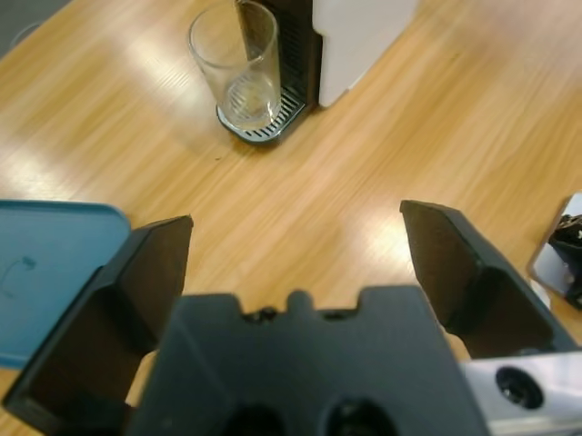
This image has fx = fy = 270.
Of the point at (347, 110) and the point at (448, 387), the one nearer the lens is the point at (448, 387).
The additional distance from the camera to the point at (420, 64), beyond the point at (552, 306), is 75 mm.
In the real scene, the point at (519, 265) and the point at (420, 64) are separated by 262 mm, point to point.
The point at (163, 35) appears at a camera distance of 355 mm.
